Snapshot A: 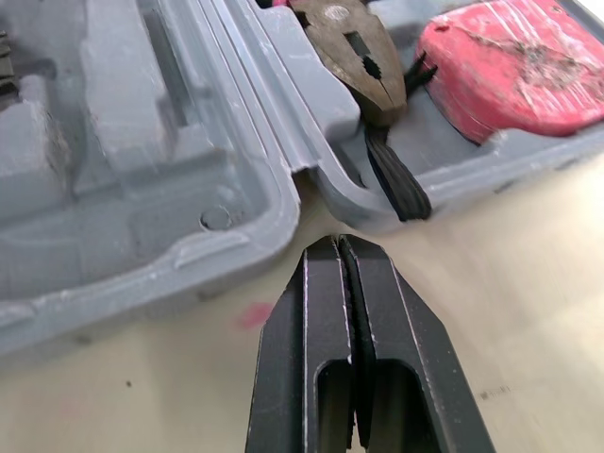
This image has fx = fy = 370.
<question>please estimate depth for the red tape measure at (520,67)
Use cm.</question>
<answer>~11.6 centimetres</answer>
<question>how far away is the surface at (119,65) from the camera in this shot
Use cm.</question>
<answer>~10.8 centimetres</answer>
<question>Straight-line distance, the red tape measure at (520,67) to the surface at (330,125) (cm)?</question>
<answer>~6.6 centimetres</answer>
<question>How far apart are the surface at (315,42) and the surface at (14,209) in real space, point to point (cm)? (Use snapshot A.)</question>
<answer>~10.0 centimetres</answer>
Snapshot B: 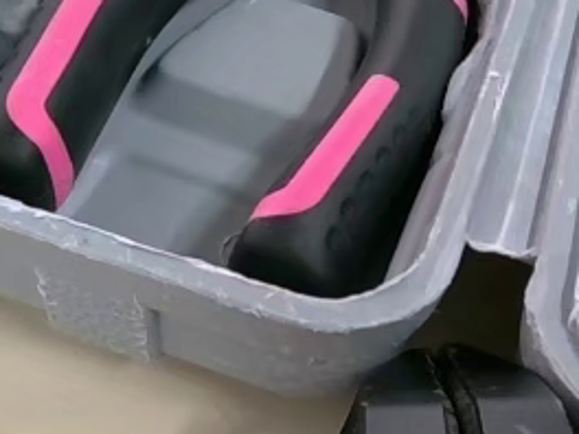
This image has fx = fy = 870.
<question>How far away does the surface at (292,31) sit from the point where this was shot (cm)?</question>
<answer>~12.4 centimetres</answer>
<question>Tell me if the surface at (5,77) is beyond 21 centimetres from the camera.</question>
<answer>no</answer>
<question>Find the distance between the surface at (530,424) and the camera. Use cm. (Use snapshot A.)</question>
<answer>~8.8 centimetres</answer>
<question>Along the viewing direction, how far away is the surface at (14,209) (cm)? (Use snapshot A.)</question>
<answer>~9.3 centimetres</answer>
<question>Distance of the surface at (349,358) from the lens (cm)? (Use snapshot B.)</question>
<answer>~8.3 centimetres</answer>
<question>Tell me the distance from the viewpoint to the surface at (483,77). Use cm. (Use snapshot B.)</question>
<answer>~10.6 centimetres</answer>
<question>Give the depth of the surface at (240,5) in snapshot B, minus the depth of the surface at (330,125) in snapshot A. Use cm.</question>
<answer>2.2 centimetres</answer>
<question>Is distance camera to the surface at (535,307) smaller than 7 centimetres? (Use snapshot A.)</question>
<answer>no</answer>
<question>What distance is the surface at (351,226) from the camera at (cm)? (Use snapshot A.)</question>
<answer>~10.4 centimetres</answer>
